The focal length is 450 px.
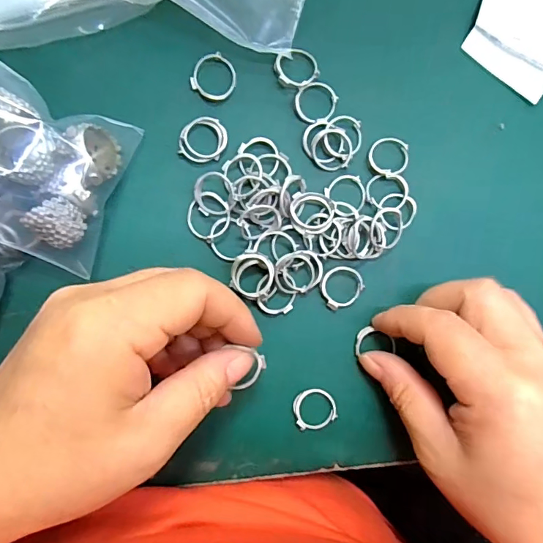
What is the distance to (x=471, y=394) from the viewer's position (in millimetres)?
181

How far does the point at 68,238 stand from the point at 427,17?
21.9cm

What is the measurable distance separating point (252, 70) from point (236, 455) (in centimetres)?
19.6

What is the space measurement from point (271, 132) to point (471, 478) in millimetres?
182

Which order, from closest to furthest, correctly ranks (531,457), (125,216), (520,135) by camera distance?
(531,457) → (125,216) → (520,135)

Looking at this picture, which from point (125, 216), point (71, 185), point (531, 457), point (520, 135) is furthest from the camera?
point (520, 135)

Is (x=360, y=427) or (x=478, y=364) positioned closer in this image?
(x=478, y=364)

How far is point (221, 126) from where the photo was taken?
0.225 metres

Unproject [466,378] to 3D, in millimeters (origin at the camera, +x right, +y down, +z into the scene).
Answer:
(79, 43, 183)

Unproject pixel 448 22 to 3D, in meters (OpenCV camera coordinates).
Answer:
(0.097, -0.136, 0.246)

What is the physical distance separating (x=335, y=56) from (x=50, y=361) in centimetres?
20.2

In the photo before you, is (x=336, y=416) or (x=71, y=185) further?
(x=336, y=416)

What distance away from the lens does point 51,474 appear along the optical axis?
0.441ft

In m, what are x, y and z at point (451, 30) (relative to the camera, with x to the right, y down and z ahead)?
(0.098, -0.131, 0.246)

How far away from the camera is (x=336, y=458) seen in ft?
0.782

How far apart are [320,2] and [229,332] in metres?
0.180

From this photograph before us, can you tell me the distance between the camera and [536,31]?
0.246 m

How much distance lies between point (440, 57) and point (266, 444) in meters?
0.225

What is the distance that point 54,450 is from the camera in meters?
0.135

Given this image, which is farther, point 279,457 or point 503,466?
point 279,457

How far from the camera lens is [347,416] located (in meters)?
0.238

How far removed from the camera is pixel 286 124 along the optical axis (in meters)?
0.233

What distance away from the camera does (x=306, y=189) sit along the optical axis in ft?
0.766
